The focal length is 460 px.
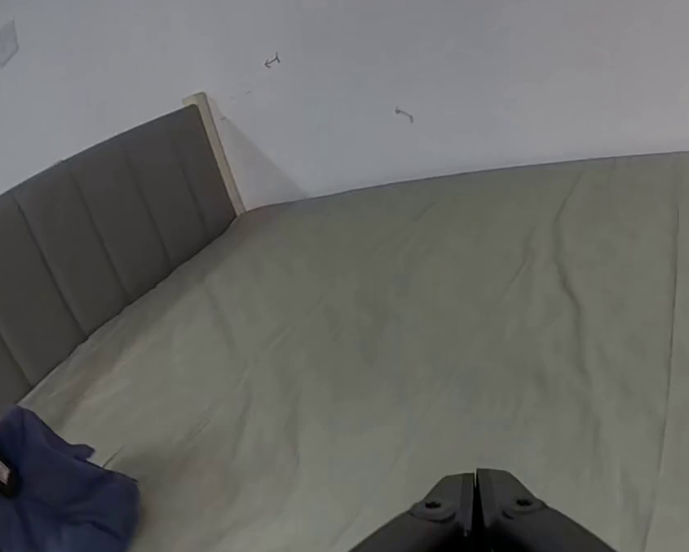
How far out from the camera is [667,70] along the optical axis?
0.78 meters

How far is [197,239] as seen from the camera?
1.26m

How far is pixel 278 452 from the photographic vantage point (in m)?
0.46

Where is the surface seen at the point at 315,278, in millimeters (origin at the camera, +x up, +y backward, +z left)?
(-3, -797, 49)

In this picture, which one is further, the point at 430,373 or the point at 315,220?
the point at 315,220

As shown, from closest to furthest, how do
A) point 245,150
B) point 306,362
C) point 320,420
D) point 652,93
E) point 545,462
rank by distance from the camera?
1. point 545,462
2. point 320,420
3. point 306,362
4. point 652,93
5. point 245,150

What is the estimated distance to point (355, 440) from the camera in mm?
435

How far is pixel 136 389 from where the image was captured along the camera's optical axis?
0.67 m

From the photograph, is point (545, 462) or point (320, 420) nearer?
point (545, 462)

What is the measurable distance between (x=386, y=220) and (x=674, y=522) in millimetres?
774

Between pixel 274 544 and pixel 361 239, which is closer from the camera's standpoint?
pixel 274 544

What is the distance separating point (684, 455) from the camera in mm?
274

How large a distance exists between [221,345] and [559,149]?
2.762 feet

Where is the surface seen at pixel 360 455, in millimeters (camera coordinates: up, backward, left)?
(-166, -417, -9)

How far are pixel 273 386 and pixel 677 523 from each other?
45.2 cm

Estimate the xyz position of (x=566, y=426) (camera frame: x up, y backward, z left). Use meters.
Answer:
(-0.133, -0.353, -0.185)

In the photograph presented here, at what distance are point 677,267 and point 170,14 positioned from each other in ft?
4.74

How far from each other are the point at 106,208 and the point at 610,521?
1.10 m

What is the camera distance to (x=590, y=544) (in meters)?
0.06

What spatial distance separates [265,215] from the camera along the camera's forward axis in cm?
129.9

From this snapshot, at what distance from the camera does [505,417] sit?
0.39m

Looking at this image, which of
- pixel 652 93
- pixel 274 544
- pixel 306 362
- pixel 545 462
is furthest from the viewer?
pixel 652 93

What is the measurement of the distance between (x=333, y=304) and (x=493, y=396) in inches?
12.74
